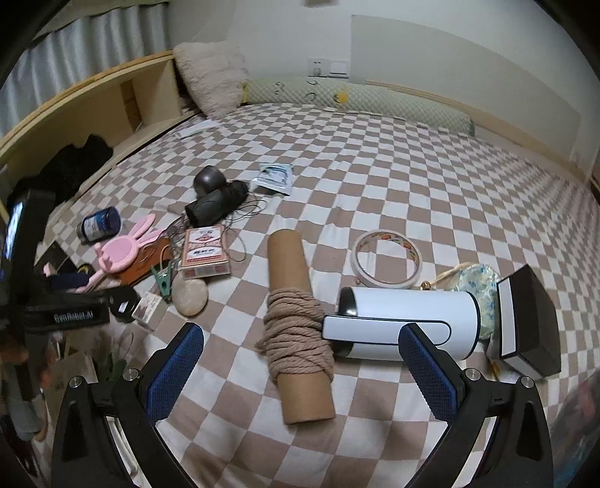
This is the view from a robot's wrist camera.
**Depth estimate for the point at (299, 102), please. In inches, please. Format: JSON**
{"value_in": 27.7}

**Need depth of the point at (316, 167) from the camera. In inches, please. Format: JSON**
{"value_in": 16.5}

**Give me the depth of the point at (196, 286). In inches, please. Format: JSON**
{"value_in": 9.7}

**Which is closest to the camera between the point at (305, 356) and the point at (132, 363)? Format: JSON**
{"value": "point at (305, 356)"}

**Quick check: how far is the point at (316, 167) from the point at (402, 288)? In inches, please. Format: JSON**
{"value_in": 11.3}

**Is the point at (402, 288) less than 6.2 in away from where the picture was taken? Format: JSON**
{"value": false}

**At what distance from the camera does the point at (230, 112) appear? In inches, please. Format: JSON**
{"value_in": 27.3}

